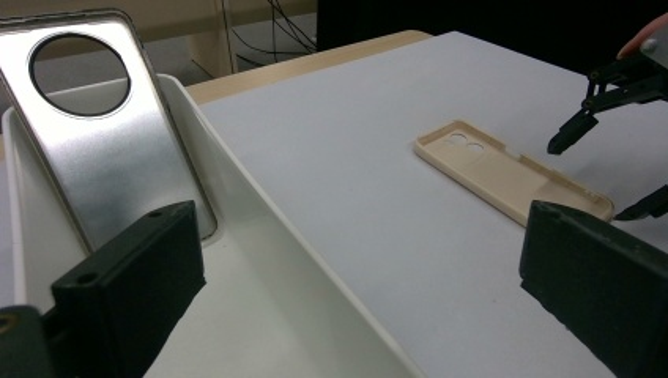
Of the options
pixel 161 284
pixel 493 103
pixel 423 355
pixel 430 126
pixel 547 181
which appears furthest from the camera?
pixel 493 103

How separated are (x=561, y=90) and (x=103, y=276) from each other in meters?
0.571

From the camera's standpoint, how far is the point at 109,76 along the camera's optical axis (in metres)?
1.900

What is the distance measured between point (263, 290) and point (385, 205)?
12.5 cm

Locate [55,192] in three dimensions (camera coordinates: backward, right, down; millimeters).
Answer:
(-206, -169, 2)

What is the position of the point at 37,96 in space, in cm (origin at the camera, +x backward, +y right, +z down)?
(-20.4, -17.8, -5.6)

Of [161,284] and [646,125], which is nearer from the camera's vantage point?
[161,284]

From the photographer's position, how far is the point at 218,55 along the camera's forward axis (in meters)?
1.733

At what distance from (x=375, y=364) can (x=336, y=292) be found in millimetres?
29

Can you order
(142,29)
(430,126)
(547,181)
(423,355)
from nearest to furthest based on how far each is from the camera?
(423,355)
(547,181)
(430,126)
(142,29)

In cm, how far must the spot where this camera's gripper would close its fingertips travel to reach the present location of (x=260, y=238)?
8.6

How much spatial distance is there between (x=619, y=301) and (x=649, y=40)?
0.927 feet

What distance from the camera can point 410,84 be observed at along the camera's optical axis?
18.35 inches

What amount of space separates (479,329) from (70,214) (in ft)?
0.864

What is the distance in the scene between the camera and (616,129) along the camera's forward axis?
401 mm

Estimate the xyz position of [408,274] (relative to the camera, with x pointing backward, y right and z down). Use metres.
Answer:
(-0.240, 0.053, 0.060)

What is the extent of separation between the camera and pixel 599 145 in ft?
1.229

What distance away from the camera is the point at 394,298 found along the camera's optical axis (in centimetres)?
22.6

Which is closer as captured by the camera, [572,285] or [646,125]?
[572,285]

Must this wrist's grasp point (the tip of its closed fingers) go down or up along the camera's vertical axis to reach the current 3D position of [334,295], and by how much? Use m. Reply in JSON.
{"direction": "down", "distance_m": 0.032}

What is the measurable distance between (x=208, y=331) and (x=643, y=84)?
1.122 ft

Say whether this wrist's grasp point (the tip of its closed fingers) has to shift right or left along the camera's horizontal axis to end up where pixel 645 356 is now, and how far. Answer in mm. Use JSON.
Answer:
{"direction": "right", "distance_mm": 47}

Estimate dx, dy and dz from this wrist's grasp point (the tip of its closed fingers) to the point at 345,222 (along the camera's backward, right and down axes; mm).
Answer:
(-161, 0, 19)

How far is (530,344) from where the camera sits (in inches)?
8.16

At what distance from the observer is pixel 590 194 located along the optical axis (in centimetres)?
30.1

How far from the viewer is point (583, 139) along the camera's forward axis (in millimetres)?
384

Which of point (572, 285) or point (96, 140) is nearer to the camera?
point (572, 285)
